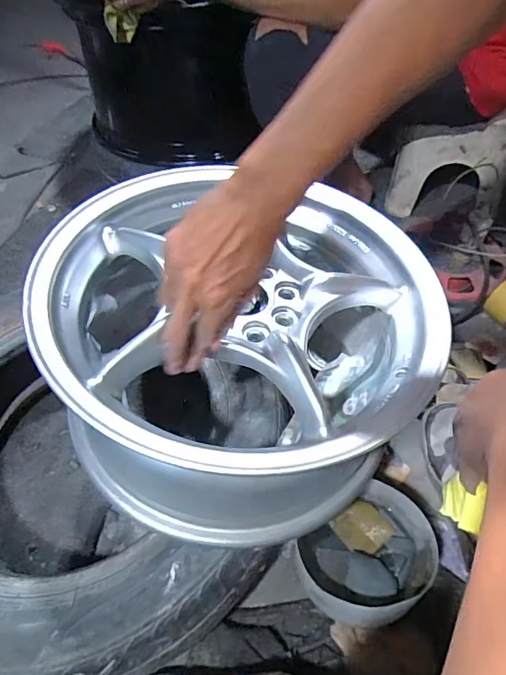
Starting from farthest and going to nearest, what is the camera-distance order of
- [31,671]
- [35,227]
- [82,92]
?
[82,92] > [35,227] > [31,671]

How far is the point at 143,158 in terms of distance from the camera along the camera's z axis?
948 millimetres

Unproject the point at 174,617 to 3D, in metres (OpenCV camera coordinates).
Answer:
(-0.077, 0.273, 0.444)

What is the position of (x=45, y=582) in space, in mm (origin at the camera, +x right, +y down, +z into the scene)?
(-219, 259, 481)

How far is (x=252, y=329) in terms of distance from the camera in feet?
1.515

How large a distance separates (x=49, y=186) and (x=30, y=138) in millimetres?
179

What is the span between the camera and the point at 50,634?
1.408 feet

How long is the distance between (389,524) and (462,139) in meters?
0.743

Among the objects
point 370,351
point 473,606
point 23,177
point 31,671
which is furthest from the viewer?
point 23,177

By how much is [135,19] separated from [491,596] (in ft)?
2.805

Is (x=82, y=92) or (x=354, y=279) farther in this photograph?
(x=82, y=92)

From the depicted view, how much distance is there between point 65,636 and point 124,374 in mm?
257

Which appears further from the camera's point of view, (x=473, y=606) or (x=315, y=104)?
(x=315, y=104)

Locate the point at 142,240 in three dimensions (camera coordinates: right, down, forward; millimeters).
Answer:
(-120, -105, 494)

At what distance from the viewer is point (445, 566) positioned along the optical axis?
0.597 metres

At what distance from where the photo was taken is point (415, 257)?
520 mm

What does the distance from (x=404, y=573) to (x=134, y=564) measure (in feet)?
1.040

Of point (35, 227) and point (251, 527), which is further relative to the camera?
point (35, 227)

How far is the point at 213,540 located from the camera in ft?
1.532

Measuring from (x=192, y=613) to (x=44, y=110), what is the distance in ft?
4.247

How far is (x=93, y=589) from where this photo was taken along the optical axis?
45.6 cm

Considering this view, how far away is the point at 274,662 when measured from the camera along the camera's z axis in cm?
53.4

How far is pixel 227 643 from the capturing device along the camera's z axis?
1.787 feet
